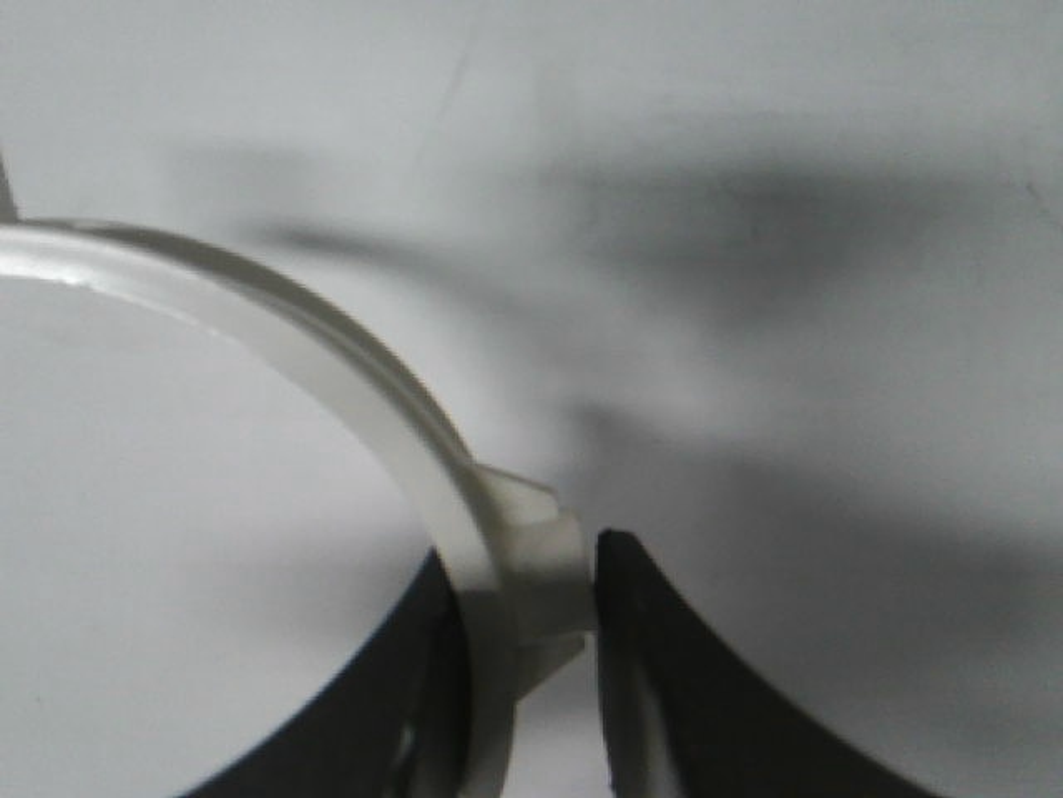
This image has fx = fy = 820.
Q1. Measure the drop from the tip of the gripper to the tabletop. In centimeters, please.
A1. 5.1 cm

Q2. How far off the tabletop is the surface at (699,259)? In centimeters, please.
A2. 0.0 cm

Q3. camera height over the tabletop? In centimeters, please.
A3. 16.2 cm

